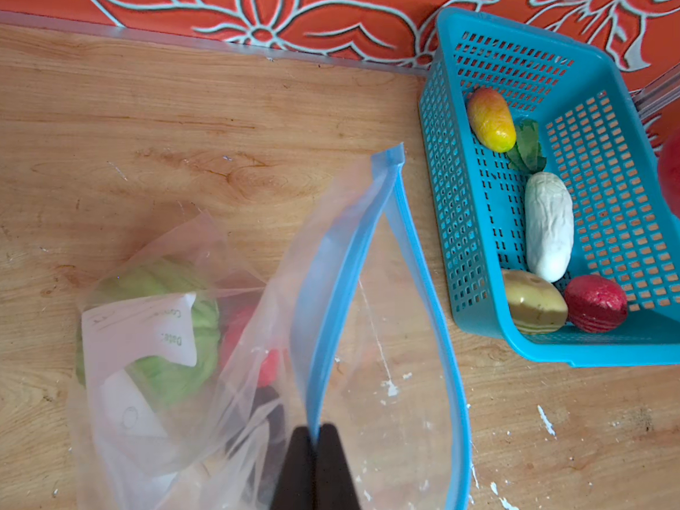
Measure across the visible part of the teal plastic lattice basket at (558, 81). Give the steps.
Actual span ≈ 35.1 cm
Opposite edges: (541, 29), (595, 366)
Span in pixels = √((595 - 541)² + (366 - 29)²) = 341 px
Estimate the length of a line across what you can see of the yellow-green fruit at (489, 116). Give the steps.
Actual span ≈ 8.1 cm
Opposite edges: (480, 88), (501, 152)
Span in pixels = √((501 - 480)² + (152 - 88)²) = 67 px
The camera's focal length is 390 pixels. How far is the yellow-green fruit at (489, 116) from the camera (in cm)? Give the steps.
Distance = focal length × actual span / span in pixels = 390 × 8.1 / 67 = 47.1 cm
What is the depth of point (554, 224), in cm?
44.0
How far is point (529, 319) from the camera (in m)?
0.371
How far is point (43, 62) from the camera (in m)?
0.384
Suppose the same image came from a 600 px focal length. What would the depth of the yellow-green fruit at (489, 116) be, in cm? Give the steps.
Distance = focal length × actual span / span in pixels = 600 × 8.1 / 67 = 72.5 cm
